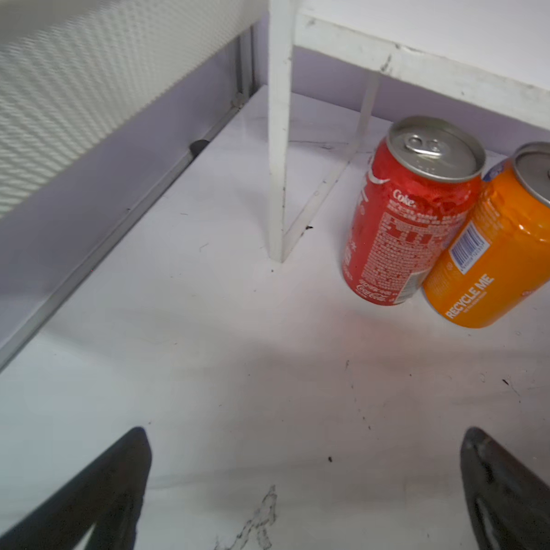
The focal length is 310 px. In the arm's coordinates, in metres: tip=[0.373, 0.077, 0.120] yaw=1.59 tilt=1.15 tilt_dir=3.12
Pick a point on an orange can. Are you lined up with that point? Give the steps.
Orange can: at (519, 233)
Going straight down, the gripper lands at: (290, 491)
Gap right in the image ≈ 0.113 m
Gap up in the image ≈ 0.095 m
Image right, in the arm's axes = (cos(yaw), sin(yaw)) = (cos(1.59), sin(1.59)) = (-0.019, 1.000)
Image up, in the arm's axes = (-sin(yaw), cos(yaw)) = (-1.000, -0.019)
Move = gap right × image right + gap up × image up = 0.113 × (-0.019, 1.000) + 0.095 × (-1.000, -0.019) = (-0.097, 0.111) m
New position = tip + move = (0.373, 0.077) + (-0.097, 0.111) = (0.276, 0.188) m
Distance to move = √((-0.097)² + 0.111²) = 0.147 m
Lined up (within 0.02 m)? 0.147 ≥ 0.02, so no
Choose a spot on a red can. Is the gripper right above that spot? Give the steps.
Red can: at (409, 214)
Going straight down, the gripper lands at: (290, 491)
Gap right in the image ≈ 0.057 m
Gap up in the image ≈ 0.107 m
Image right, in the arm's axes = (cos(yaw), sin(yaw)) = (cos(1.59), sin(1.59)) = (-0.019, 1.000)
Image up, in the arm's axes = (-sin(yaw), cos(yaw)) = (-1.000, -0.019)
Move = gap right × image right + gap up × image up = 0.057 × (-0.019, 1.000) + 0.107 × (-1.000, -0.019) = (-0.108, 0.055) m
New position = tip + move = (0.373, 0.077) + (-0.108, 0.055) = (0.265, 0.132) m
Distance to move = √((-0.108)² + 0.055²) = 0.121 m
Lined up (within 0.02 m)? 0.121 ≥ 0.02, so no
